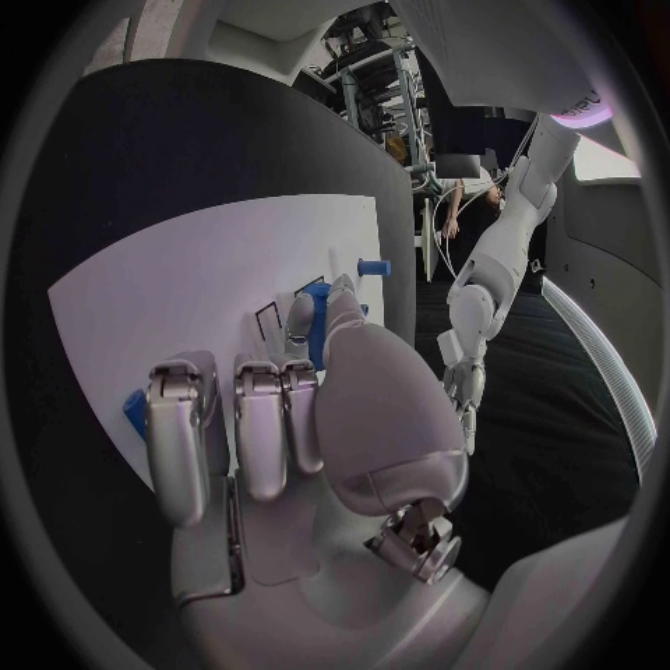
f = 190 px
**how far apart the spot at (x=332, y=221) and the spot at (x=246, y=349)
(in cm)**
15.2 centimetres

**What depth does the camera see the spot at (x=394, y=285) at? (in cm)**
42.8 centimetres

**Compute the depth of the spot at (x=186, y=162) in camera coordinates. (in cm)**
8.0 centimetres

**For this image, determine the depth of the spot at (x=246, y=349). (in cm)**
13.3 centimetres

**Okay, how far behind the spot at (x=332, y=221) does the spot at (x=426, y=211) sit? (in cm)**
113.0 centimetres

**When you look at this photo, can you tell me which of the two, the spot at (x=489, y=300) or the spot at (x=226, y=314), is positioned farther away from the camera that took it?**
The spot at (x=489, y=300)

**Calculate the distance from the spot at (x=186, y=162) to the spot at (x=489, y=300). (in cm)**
37.9 centimetres

